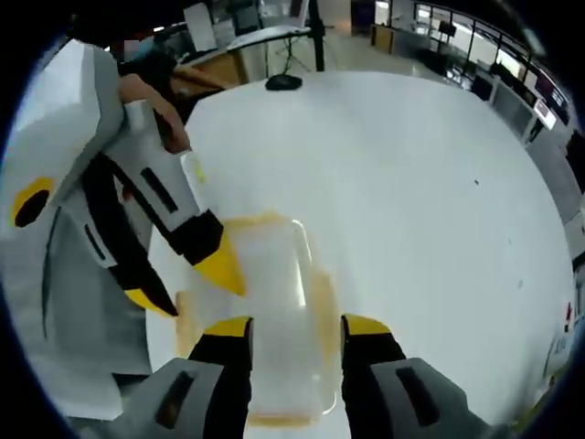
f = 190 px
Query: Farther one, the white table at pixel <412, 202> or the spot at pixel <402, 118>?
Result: The spot at pixel <402, 118>, it's more distant.
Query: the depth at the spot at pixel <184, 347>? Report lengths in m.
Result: 0.18 m, roughly.
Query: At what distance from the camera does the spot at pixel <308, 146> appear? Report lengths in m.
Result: I'd say 0.30 m.
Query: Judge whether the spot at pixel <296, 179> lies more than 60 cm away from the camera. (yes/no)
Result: no
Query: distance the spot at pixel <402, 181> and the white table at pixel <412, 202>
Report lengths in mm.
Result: roughly 38 mm
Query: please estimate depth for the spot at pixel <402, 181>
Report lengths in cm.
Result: 25 cm or so.
